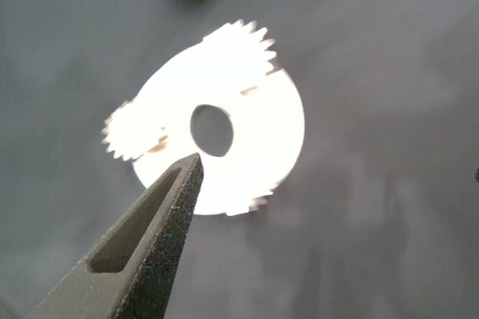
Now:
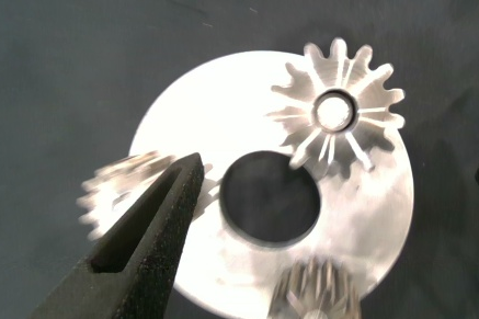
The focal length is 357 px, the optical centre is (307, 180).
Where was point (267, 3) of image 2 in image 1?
[205, 26]
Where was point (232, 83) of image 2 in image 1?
[189, 66]
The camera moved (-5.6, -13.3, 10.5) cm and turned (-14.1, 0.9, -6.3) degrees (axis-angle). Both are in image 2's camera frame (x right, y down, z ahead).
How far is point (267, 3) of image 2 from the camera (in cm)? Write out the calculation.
In image 1: (205, 26)
Lens distortion: small
Corrected for the turn = (205, 26) rotated by (14.1, -0.9, 6.3) degrees = (208, -108)
Parallax in y = -108 − 3 = -111 px
Pixels from centre = -108 − 180 = -288 px
Depth = (focal length × move down − pixels from centre × move ahead) / parallax = (357 × (-13.3) − (-288) × 10.5) / (-111) = (-4748.1 − (-3024)) / (-111) = -1724.1 / (-111) = 15.5 cm
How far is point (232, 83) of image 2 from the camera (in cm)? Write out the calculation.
In image 1: (189, 66)
Lens distortion: small
Corrected for the turn = (189, 66) rotated by (14.1, -0.9, 6.3) degrees = (188, -57)
Parallax in y = -57 − 83 = -140 px
Pixels from centre = -57 − 180 = -237 px
Depth = (focal length × move down − pixels from centre × move ahead) / parallax = (357 × (-13.3) − (-237) × 10.5) / (-140) = (-4748.1 − (-2488.5)) / (-140) = -2259.6 / (-140) = 16.1 cm
